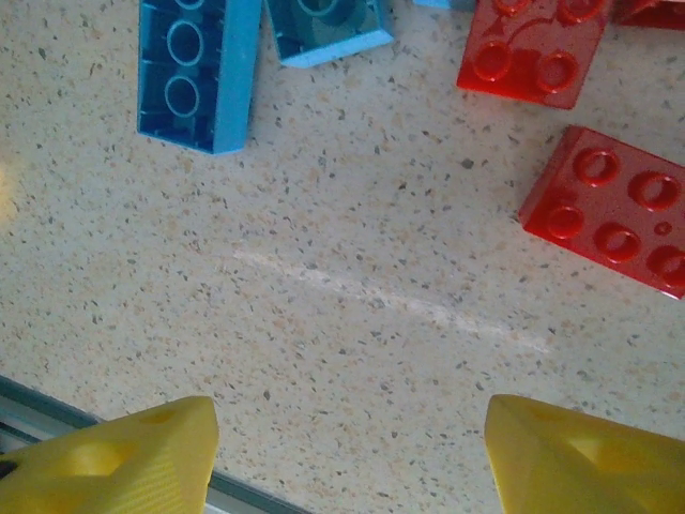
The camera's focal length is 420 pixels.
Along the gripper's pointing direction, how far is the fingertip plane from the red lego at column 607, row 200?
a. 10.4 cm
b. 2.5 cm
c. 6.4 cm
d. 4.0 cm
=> d
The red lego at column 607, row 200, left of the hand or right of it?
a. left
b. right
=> b
